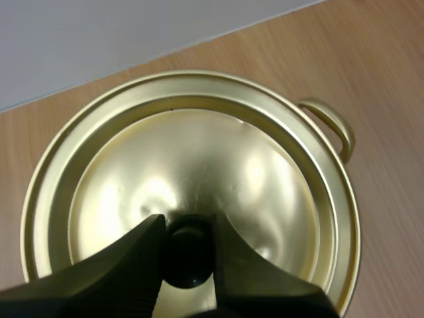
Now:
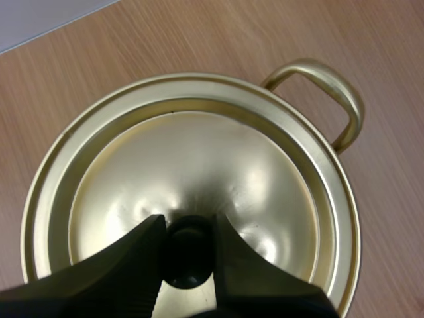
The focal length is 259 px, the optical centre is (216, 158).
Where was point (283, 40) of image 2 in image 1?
[303, 91]
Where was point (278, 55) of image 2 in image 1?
[298, 104]
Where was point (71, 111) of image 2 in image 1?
hidden
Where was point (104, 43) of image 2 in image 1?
hidden
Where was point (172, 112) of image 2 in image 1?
moved
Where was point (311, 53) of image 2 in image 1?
[327, 104]
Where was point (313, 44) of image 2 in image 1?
[328, 96]
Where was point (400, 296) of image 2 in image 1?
out of view
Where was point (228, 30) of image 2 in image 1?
[258, 80]
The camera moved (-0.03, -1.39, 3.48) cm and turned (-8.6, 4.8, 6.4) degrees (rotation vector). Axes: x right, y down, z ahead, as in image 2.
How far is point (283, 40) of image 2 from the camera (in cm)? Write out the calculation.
Same point in image 1: (303, 91)
Lens distortion: small
With the camera's turn undone = (303, 91) rotated by (8.6, -4.8, -6.4) degrees = (273, 41)
Parallax in x = 273 - 283 = -10 px
Pixels from centre = 273 - 216 = 57 px
Depth = (focal length × move right - pixels from centre × move ahead) / parallax = (259 × (-0.03) - 57 × 3.48) / (-10) = (-7.77 - 198.36) / (-10) = -206.13 / (-10) = 20.6 cm
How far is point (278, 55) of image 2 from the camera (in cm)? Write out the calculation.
Same point in image 1: (298, 104)
Lens distortion: small
With the camera's turn undone = (298, 104) rotated by (8.6, -4.8, -6.4) degrees = (269, 56)
Parallax in x = 269 - 278 = -9 px, too small to triangulate
Depth ≈ 21.3 cm
